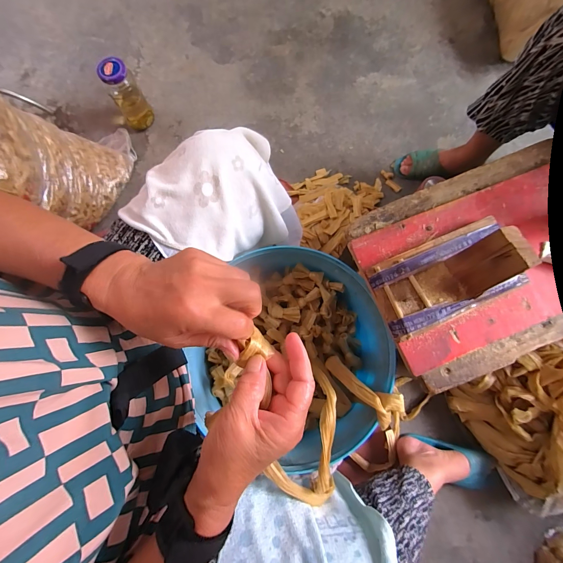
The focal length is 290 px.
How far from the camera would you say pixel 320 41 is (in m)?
0.968

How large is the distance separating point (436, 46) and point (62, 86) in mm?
1250

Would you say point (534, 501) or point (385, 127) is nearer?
point (534, 501)

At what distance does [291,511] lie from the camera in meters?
0.363

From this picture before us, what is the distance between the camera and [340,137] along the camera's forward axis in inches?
34.64

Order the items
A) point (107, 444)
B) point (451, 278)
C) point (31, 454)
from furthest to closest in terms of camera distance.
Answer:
1. point (451, 278)
2. point (107, 444)
3. point (31, 454)

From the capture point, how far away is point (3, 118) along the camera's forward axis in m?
0.516

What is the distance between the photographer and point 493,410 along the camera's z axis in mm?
645

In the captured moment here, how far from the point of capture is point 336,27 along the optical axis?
982 millimetres

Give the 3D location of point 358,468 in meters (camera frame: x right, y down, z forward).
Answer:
(0.178, 0.434, 0.670)

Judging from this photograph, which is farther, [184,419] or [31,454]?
[184,419]

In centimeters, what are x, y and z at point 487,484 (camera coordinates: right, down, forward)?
(47.0, 46.3, 65.8)

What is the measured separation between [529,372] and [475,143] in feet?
1.769

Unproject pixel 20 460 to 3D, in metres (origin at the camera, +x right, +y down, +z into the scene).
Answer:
(-0.180, 0.123, 0.199)

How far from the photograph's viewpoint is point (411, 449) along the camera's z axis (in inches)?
24.78

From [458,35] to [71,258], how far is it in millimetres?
1378

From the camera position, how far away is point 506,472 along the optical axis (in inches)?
25.21

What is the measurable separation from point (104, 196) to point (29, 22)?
813 millimetres

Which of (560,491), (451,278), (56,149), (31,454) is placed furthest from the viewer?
(56,149)

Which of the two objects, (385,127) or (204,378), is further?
(385,127)

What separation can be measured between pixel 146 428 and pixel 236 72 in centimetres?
105.4

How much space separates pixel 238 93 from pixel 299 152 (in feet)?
0.940

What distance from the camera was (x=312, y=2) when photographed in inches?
39.25
